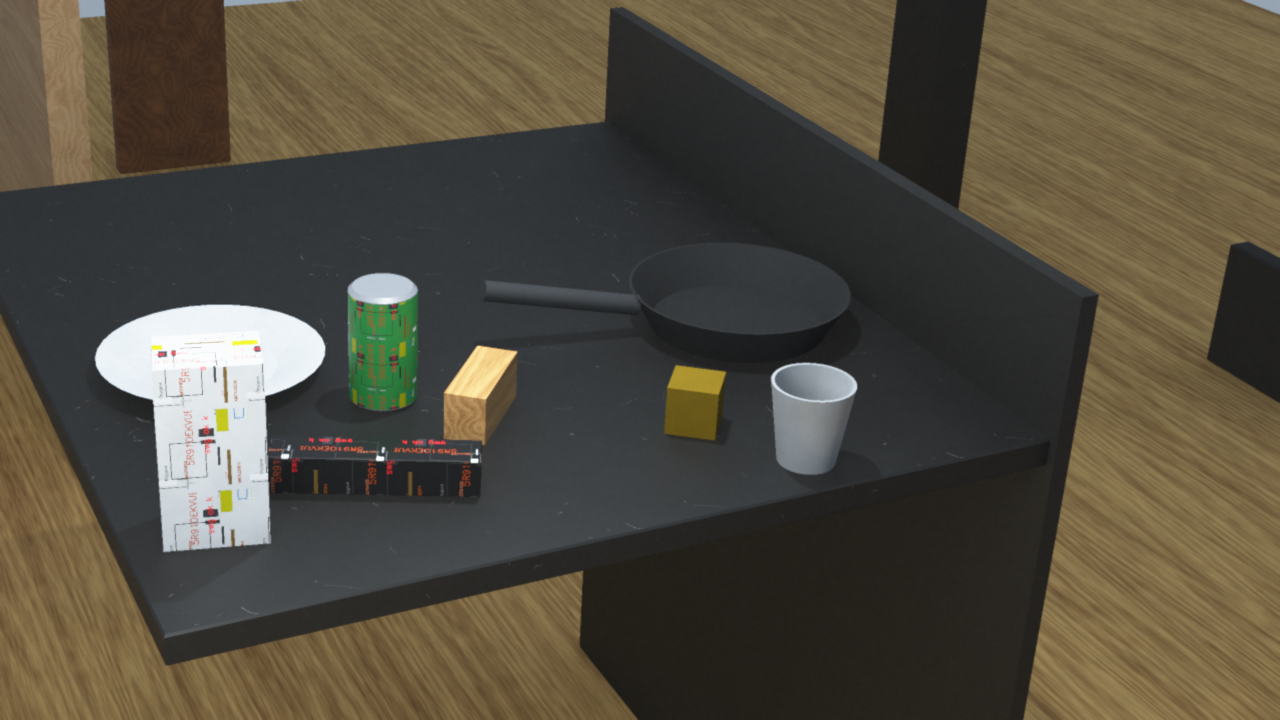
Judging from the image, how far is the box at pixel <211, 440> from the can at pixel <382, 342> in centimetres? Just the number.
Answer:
28
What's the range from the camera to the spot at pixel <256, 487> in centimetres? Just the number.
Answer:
158
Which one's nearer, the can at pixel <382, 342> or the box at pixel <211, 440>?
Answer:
box
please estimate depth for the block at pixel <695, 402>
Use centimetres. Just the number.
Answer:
181
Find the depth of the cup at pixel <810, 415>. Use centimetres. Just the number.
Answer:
173
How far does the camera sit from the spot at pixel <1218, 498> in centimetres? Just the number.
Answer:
359
